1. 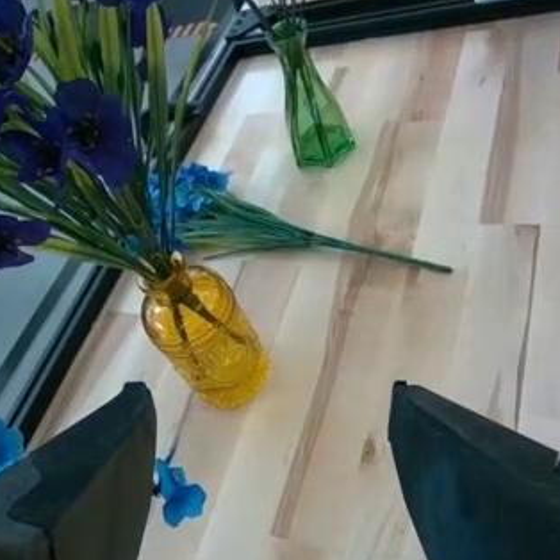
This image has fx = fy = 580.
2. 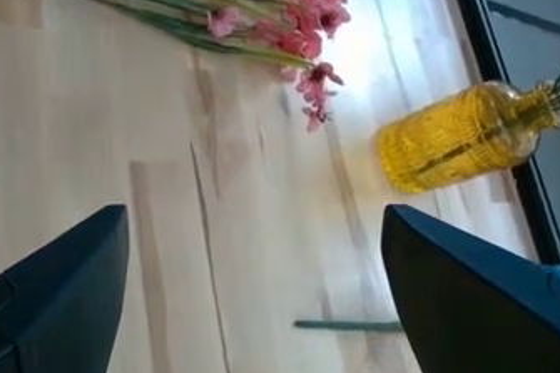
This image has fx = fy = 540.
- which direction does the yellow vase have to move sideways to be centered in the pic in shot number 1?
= right
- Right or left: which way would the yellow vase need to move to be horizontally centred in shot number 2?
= left
